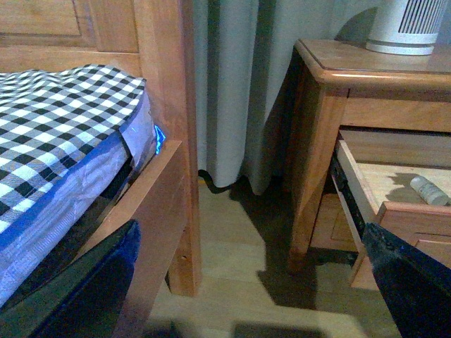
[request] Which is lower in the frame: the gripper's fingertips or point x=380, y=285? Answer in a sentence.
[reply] In the frame, point x=380, y=285 appears lower than the gripper's fingertips.
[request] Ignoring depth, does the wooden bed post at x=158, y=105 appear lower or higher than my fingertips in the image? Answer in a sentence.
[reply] The wooden bed post at x=158, y=105 is higher in the image.
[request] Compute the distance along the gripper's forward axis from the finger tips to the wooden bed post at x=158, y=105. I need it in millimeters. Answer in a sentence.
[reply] Counting only the direction the gripper points, the wooden bed post at x=158, y=105 is ahead of the jaw tips by 308 millimeters.
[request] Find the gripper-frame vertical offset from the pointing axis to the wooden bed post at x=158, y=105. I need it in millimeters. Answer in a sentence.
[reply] The TCP, moving up or down in the gripper's frame to center on the wooden bed post at x=158, y=105, needs to go 45 millimeters down.
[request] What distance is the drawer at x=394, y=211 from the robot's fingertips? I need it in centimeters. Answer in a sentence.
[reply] Right now, the drawer at x=394, y=211 is 22.7 centimeters from the gripper tips.
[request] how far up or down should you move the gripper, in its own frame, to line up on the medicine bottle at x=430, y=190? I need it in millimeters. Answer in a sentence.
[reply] The up/down offset of the medicine bottle at x=430, y=190 from the tool axis, in the gripper frame, is 139 millimeters down.
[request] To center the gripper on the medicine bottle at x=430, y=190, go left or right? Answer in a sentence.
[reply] Relative to the gripper, the medicine bottle at x=430, y=190 is on the right.
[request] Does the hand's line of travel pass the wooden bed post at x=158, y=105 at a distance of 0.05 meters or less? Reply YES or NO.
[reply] NO
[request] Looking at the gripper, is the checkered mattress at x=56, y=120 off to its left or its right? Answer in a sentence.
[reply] To line up with the checkered mattress at x=56, y=120, the gripper must shift left.
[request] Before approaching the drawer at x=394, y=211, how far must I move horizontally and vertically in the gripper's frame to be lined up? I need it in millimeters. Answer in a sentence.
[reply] The in-plane displacement from the gripper axis to the drawer at x=394, y=211 amounts to 154 millimeters right and 97 millimeters down.
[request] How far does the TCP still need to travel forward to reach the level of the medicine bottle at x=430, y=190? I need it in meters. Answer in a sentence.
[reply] The forward offset of the medicine bottle at x=430, y=190 from the gripper's fingertips along the gripper's pointing direction is 0.236 meters.
